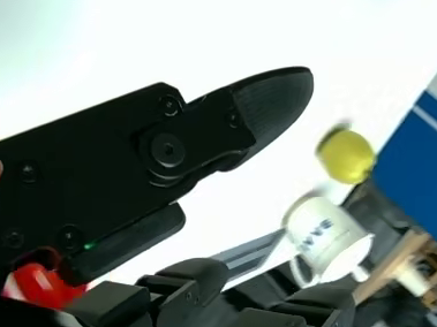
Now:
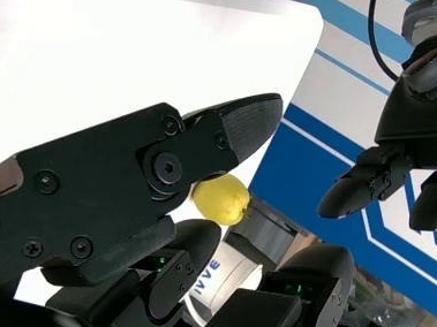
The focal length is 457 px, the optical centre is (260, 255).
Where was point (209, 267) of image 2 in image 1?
[320, 228]
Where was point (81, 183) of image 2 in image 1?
on the gripper
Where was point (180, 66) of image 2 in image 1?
[335, 2]
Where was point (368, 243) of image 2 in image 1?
out of view
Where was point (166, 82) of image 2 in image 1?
[319, 16]
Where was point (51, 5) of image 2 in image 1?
out of view
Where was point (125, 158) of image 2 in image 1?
on the gripper
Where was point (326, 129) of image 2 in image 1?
out of view
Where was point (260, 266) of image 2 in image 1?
[369, 235]
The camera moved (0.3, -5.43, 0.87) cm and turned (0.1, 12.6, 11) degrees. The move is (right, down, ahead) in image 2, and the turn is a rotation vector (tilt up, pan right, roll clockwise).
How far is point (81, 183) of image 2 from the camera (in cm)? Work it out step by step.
Same point in image 1: it moves with the camera, so can't triangulate
Depth by eye ≈ 7.5 cm
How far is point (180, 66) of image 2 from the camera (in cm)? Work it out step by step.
Same point in image 1: (335, 2)
Lens distortion: small
Without the rotation = (335, 2) rotated by (-0.1, -12.6, -11) degrees = (185, 3)
Disparity in y = 3 − 66 = -63 px
Pixels from centre = 3 − 255 = -252 px
Depth = (focal length × move down − pixels from centre × move ahead) ÷ disparity = (457 × (-5.43) − (-252) × 0.87) ÷ (-63) = (-2481.51 − (-219.24)) ÷ (-63) = -2262.27 ÷ (-63) = 35.9 cm
